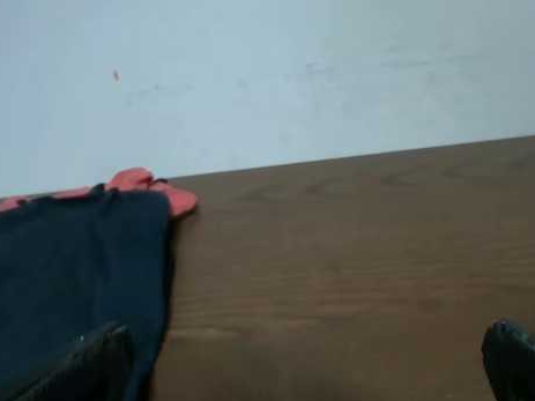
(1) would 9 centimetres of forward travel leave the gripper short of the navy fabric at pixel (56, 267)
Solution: Yes.
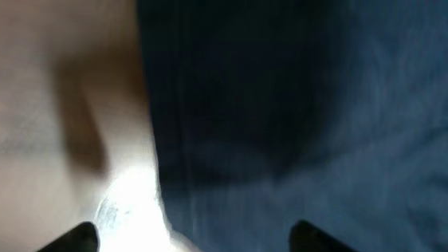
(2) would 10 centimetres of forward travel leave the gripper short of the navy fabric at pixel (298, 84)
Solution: No.
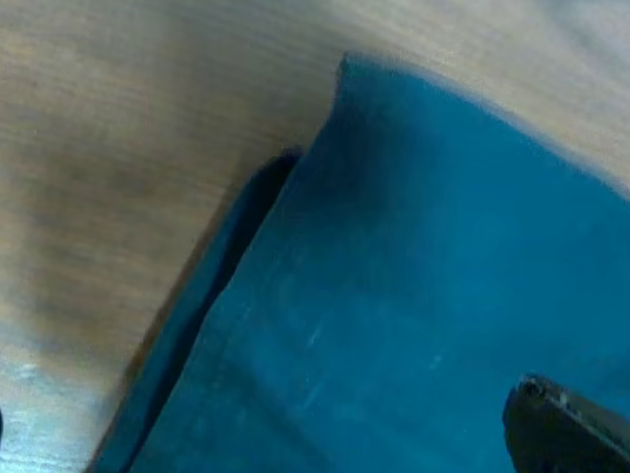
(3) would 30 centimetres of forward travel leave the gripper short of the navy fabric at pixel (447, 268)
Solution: No.
